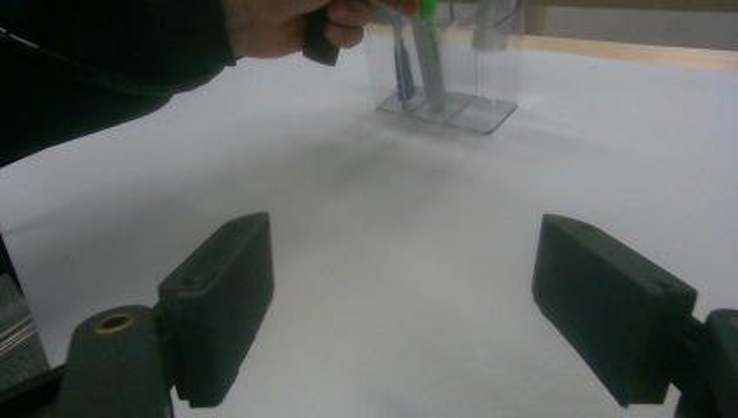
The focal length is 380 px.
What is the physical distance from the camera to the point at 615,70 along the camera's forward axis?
0.361 metres

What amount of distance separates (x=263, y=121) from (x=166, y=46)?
0.188 m

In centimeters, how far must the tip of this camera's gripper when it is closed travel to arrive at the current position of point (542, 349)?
11.5

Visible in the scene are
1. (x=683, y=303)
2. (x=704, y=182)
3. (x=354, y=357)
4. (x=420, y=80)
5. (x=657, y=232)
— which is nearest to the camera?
(x=683, y=303)

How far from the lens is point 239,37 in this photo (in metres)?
0.236

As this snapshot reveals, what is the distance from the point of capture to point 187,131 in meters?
0.425

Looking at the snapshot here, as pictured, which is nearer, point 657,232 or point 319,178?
point 657,232

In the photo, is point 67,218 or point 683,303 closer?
point 683,303

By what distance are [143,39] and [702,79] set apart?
0.432m

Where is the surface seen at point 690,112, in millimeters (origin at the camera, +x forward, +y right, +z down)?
(292, 250, -75)

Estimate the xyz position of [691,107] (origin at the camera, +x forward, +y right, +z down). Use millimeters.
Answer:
(297, 256, -80)

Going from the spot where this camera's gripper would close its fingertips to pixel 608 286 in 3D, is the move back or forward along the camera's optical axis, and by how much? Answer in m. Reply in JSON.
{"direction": "back", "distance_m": 0.039}

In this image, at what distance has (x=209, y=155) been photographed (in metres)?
0.375

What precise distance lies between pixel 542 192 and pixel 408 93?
0.500ft

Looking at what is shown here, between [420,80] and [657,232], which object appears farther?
[420,80]

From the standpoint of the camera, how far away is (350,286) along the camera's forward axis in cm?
22.5

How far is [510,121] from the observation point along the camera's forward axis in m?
0.327

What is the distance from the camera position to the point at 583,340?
0.266ft

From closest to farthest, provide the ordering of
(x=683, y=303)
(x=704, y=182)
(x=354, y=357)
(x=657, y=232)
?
1. (x=683, y=303)
2. (x=354, y=357)
3. (x=657, y=232)
4. (x=704, y=182)

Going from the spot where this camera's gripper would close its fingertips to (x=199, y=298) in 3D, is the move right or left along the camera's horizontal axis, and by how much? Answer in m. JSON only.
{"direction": "left", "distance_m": 0.037}

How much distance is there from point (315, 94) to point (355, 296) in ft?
0.957

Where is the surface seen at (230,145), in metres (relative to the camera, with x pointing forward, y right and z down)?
(0.382, -0.139, -0.064)

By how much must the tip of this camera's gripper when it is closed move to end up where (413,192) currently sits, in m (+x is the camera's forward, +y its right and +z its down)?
(0.167, 0.024, -0.019)

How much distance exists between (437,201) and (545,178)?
7.7cm

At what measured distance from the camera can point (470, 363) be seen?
17.9 centimetres

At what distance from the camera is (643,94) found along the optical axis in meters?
0.321

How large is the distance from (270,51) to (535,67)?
0.942ft
